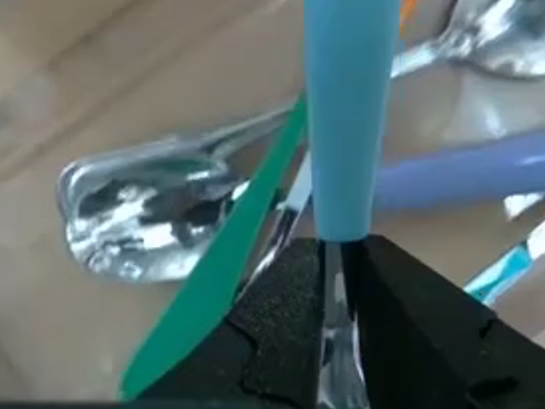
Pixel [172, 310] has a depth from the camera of 17.9 centimeters.
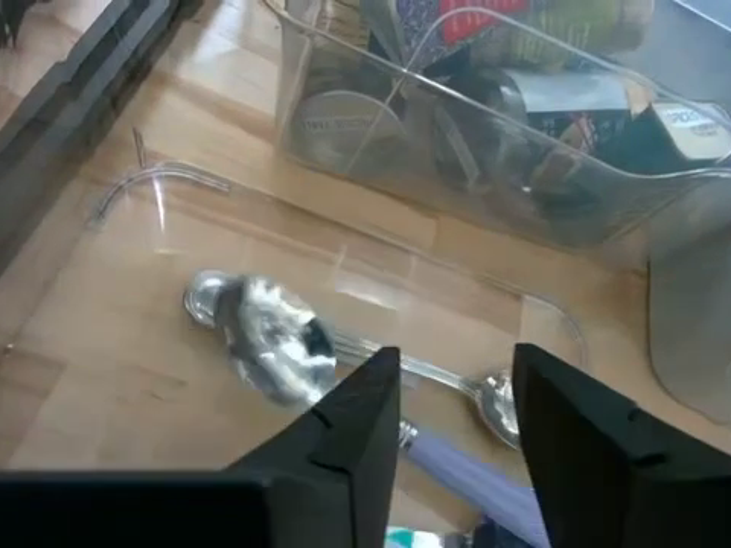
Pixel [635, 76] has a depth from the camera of 17.6 centimeters.
